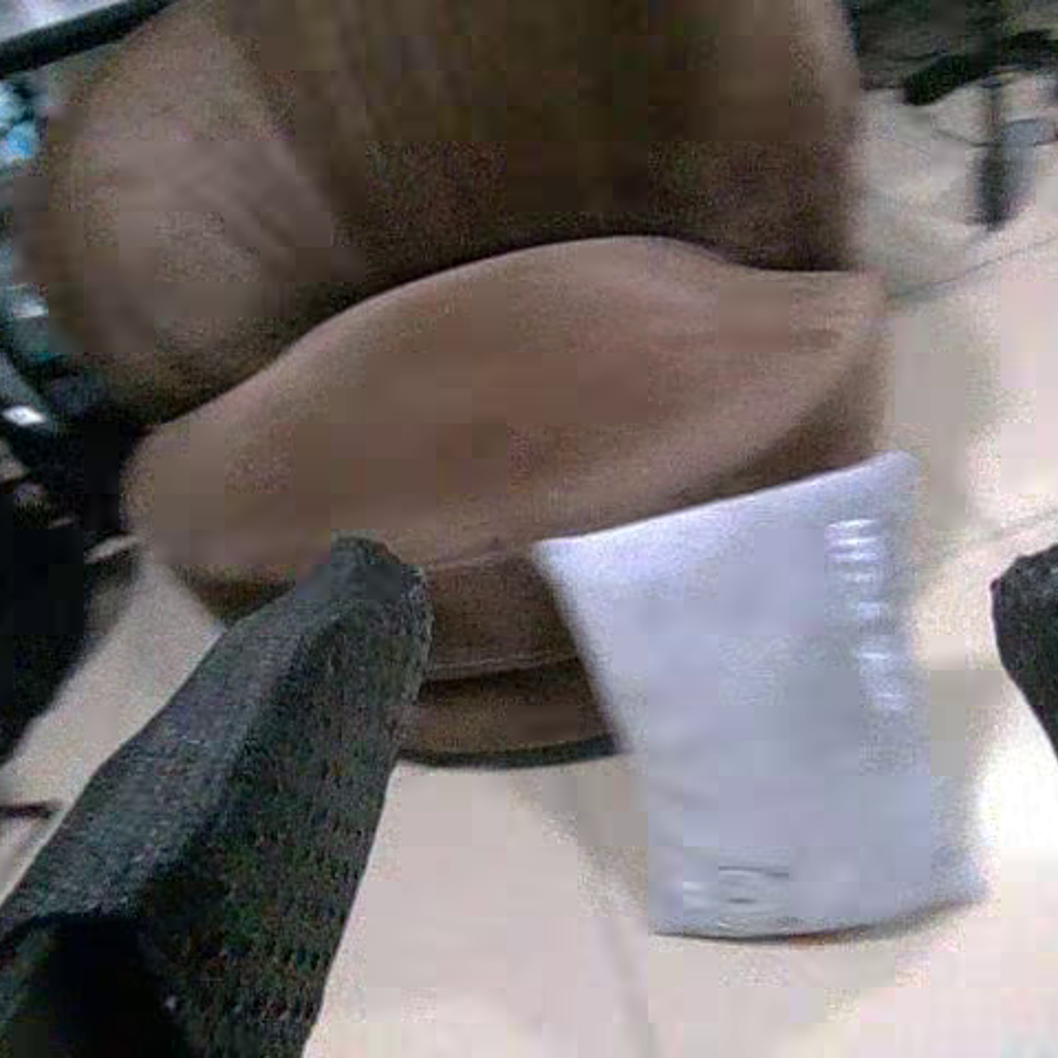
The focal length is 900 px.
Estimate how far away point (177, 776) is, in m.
0.06
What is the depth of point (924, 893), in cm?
72.3
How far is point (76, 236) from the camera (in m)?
0.88
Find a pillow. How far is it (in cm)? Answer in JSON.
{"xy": [772, 697], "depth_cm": 65.9}
